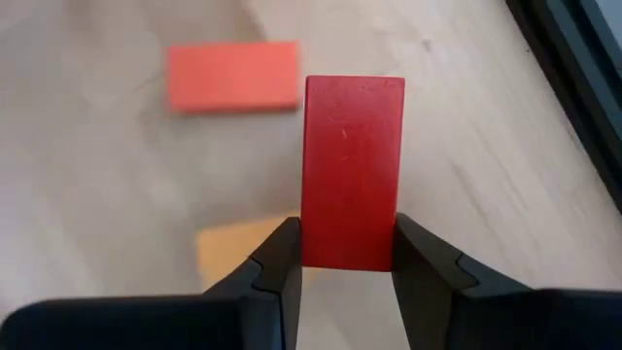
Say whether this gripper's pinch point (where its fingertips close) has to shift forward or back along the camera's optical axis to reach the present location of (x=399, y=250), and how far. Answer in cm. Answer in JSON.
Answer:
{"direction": "back", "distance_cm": 2.0}

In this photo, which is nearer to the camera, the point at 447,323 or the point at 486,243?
the point at 447,323

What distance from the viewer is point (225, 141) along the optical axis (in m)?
0.15

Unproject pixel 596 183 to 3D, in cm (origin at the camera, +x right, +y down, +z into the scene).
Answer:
(14.3, 0.4, 15.8)

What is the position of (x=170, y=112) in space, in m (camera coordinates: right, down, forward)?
(-0.069, -0.031, 0.154)

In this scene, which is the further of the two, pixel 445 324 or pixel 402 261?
pixel 402 261

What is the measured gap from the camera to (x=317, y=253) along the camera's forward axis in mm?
100

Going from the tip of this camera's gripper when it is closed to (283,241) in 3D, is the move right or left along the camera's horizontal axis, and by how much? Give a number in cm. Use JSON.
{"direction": "left", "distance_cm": 1.8}

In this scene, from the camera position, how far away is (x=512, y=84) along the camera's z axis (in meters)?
0.15

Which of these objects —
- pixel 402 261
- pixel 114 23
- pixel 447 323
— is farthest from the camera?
pixel 114 23

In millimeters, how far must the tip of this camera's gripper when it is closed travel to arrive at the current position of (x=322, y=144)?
31

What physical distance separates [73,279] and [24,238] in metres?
0.03

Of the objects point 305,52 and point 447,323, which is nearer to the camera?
point 447,323

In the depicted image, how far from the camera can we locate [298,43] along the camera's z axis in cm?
15.3

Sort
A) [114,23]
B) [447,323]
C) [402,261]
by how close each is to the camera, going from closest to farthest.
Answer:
[447,323]
[402,261]
[114,23]

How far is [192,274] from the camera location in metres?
0.16

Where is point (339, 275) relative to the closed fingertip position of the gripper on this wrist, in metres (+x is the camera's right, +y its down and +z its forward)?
(0.003, 0.032, 0.050)

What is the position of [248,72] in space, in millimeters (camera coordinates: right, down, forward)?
(-28, -46, 139)

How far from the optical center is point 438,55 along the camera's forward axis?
154mm

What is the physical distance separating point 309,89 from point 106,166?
0.12 meters

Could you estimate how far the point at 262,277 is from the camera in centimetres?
6.6

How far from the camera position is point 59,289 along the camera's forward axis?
0.16 m

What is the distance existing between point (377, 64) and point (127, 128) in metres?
0.13

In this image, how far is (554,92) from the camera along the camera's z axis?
155mm

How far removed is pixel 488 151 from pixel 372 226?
0.309 ft

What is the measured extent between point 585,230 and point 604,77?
0.246 feet

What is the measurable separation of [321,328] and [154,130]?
5.11 inches
